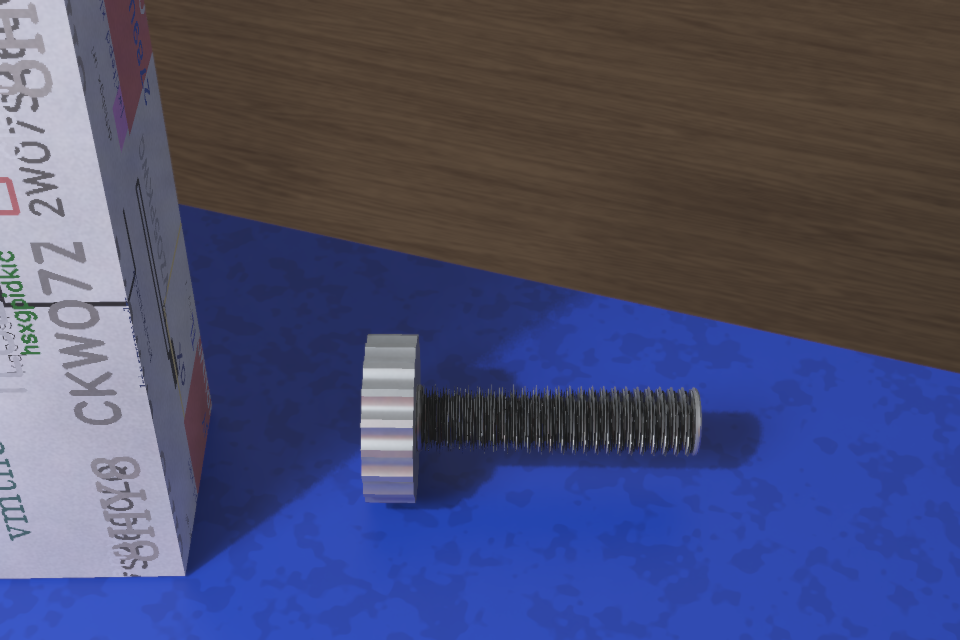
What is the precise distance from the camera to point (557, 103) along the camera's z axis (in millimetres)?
1930

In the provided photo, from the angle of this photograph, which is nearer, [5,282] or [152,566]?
[5,282]

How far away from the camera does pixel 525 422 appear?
0.318m

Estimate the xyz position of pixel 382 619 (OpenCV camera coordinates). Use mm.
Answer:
(-21, 64, 307)

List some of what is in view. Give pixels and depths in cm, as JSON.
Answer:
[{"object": "bolt", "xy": [512, 418], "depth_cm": 32.0}]

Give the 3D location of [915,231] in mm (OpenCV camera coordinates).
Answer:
(528, -107, 1732)

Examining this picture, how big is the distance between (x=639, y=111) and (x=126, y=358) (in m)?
1.696

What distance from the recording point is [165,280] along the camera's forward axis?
29.6cm

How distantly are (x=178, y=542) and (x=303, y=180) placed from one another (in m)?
1.515

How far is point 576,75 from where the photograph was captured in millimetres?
1981

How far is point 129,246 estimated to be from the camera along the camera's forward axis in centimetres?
26.2

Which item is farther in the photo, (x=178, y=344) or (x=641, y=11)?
(x=641, y=11)

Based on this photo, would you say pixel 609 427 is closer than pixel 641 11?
Yes

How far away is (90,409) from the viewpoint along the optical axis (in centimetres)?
27.8

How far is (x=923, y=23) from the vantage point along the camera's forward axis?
2093mm

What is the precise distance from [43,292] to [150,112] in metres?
0.046

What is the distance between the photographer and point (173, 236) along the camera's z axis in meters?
0.305

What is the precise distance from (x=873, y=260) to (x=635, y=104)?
0.414 metres
